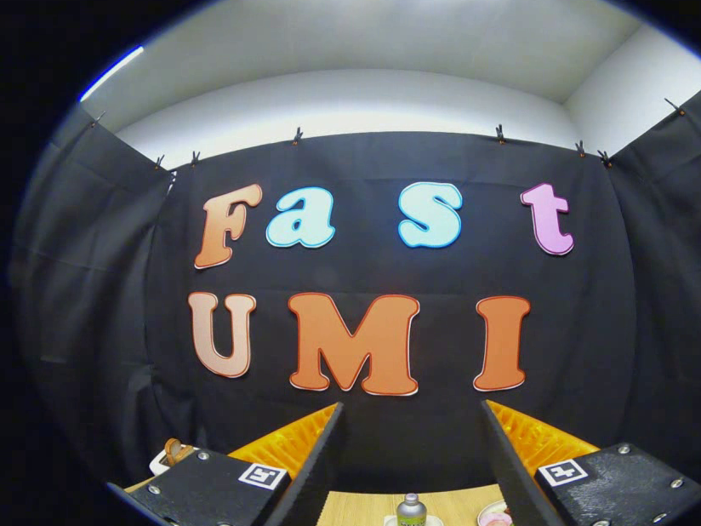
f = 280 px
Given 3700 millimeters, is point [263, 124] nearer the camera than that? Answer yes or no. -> Yes.
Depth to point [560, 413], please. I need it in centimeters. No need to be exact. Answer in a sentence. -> The distance between the lens and point [560, 413] is 52 centimeters.
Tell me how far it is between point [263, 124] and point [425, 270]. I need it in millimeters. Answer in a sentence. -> Point [263, 124] and point [425, 270] sit about 1724 millimeters from each other.
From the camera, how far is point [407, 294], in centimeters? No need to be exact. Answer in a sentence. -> From the lens, point [407, 294] is about 70 centimeters away.
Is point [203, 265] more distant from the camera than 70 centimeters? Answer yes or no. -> Yes.
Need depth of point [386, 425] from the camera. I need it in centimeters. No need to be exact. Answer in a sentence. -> The camera sees point [386, 425] at a depth of 62 centimeters.
